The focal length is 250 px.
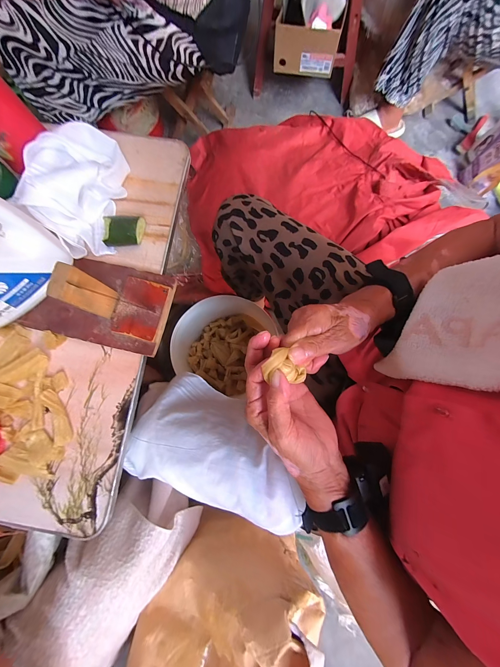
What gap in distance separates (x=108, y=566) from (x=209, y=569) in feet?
0.474

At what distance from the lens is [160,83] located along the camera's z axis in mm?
661

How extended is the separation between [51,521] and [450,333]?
52.9cm

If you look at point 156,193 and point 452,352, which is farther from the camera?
point 156,193

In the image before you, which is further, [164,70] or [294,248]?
[164,70]

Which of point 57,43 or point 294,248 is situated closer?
point 294,248

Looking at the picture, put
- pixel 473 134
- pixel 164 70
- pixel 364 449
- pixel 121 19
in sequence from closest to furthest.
pixel 364 449
pixel 121 19
pixel 164 70
pixel 473 134

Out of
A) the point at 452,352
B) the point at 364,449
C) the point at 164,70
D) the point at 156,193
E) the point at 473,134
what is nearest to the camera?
the point at 452,352

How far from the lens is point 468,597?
184 millimetres

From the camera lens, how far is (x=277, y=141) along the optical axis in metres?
0.710

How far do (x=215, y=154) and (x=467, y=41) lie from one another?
824mm

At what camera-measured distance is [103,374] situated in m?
0.354

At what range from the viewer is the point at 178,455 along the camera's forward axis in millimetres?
350

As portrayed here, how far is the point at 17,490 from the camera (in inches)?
13.18

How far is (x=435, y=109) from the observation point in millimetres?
1024

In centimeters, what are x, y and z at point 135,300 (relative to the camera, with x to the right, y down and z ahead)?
(-15.9, -4.6, 34.3)

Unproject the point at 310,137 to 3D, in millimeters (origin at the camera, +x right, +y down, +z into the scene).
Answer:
(175, -566, 707)

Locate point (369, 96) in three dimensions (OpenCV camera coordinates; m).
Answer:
(0.473, -0.933, 0.963)

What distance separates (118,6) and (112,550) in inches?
41.64

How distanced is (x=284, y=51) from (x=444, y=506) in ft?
4.140

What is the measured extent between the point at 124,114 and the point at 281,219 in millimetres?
899

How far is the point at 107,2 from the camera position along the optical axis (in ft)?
1.763

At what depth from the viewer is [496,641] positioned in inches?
6.49
